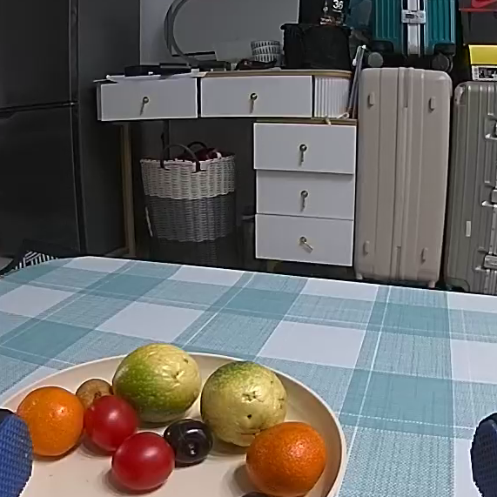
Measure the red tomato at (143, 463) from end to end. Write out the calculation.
True size ≈ 2.8 cm
Edges: (122, 442), (163, 483)
Size in the image = √((163 − 122)² + (483 − 442)²) = 58 px
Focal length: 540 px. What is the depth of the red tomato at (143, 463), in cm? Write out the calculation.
Distance from the camera = focal length × true size / size in the image = 540 × 2.8 / 58 = 26.1 cm
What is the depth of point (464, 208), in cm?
156.3
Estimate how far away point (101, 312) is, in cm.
49.5
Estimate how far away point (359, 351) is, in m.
0.42
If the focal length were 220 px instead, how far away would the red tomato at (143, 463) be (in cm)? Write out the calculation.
Distance from the camera = focal length × true size / size in the image = 220 × 2.8 / 58 = 10.6 cm
